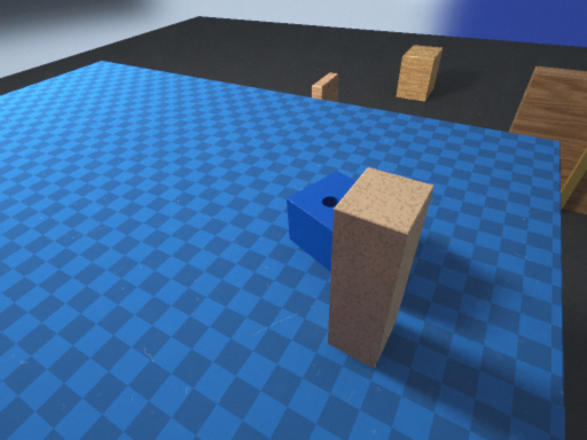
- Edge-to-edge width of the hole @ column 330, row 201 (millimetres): 21 mm
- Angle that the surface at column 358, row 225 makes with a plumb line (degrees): 0°
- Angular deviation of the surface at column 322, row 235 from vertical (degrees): 0°
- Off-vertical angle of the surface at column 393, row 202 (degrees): 90°
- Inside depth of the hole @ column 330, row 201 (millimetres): 15 mm
